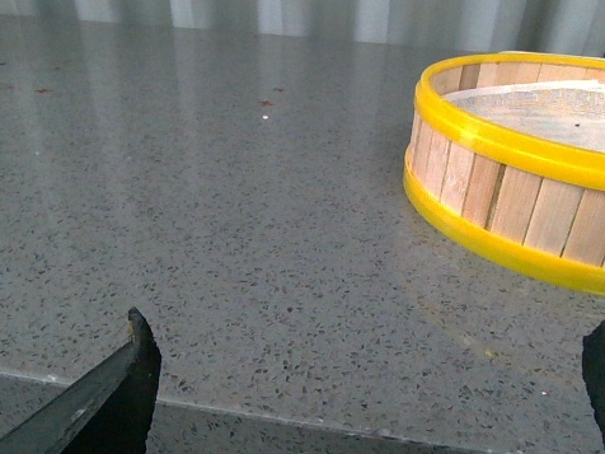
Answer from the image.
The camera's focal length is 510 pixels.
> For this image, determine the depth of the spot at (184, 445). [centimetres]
18.7 cm
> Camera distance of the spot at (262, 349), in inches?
7.9 in
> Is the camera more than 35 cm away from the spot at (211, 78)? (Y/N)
Y
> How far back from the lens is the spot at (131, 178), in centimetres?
33.0 cm
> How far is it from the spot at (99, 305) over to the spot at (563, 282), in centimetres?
21.3 cm
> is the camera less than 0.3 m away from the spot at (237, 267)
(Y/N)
Y
